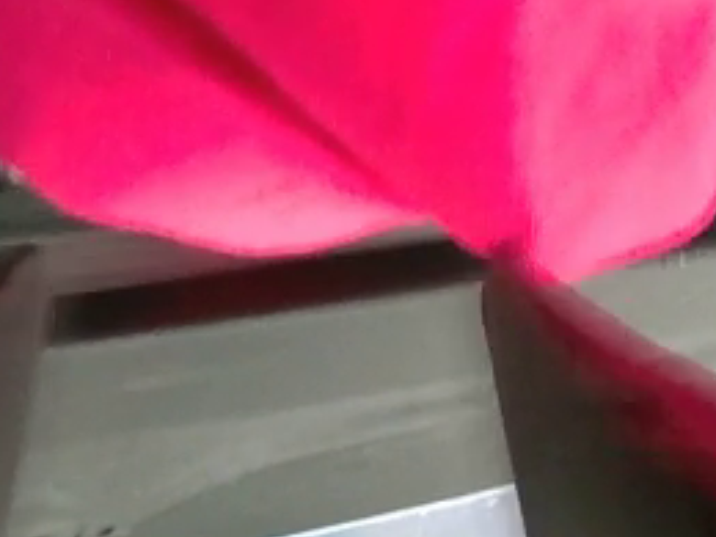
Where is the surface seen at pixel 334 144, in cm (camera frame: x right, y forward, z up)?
(-0.3, 13.1, 1.5)

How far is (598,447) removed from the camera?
0.101 meters

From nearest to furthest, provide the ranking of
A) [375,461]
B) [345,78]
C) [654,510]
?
[654,510] → [345,78] → [375,461]

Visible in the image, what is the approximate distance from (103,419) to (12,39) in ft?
0.349

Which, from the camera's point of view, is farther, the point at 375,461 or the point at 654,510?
the point at 375,461

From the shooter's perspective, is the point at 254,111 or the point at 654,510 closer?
the point at 654,510

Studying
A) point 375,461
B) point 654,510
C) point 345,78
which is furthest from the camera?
point 375,461

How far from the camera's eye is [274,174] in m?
0.140

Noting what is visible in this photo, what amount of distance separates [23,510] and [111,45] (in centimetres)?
13.6

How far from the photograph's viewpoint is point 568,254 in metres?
0.156

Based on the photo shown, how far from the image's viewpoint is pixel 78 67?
0.348 ft

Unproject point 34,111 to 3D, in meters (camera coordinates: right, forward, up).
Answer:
(-0.034, 0.111, 0.017)

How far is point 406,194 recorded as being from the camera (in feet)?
0.466

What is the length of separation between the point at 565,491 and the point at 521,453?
20mm

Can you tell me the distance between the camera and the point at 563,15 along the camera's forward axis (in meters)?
0.125

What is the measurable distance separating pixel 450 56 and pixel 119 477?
12.9cm

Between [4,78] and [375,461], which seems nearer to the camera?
[4,78]

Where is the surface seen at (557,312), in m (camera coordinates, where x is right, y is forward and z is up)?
(0.021, 0.118, -0.004)

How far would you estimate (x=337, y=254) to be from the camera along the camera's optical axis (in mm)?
185

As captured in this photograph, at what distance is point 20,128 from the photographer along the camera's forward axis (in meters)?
0.112

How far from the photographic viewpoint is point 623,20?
0.431ft

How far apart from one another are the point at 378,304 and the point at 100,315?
49mm
